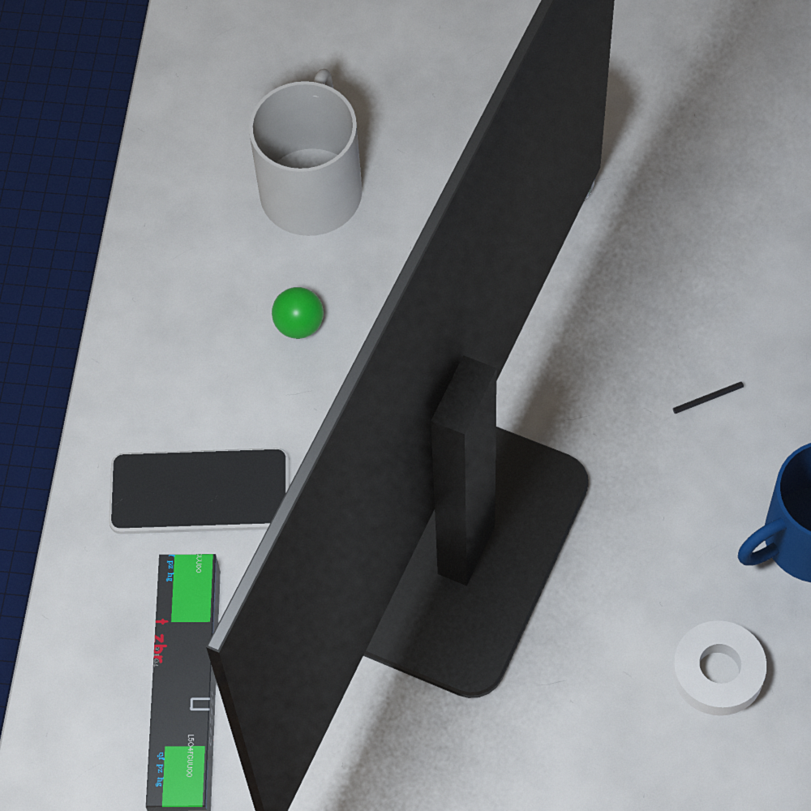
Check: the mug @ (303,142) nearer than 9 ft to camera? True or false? true
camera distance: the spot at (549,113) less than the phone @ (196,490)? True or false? true
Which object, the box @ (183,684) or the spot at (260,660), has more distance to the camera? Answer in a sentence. For the box @ (183,684) versus the spot at (260,660), the deeper object is the box @ (183,684).
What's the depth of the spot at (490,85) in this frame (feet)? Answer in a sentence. The camera's distance to the spot at (490,85) comes out to 6.6 ft.
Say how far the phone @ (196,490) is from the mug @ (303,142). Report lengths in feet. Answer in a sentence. Measured in 3D, the distance from the phone @ (196,490) to the mug @ (303,142) is 1.1 ft.
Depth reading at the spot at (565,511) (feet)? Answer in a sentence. From the viewpoint of this photo, the spot at (565,511) is 6.0 ft away.
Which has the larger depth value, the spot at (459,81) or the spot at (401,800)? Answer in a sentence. Of the spot at (459,81) and the spot at (401,800), the more remote from the camera is the spot at (459,81).
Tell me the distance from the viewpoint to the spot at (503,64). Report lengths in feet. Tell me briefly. The depth of the spot at (503,64) is 6.7 ft.
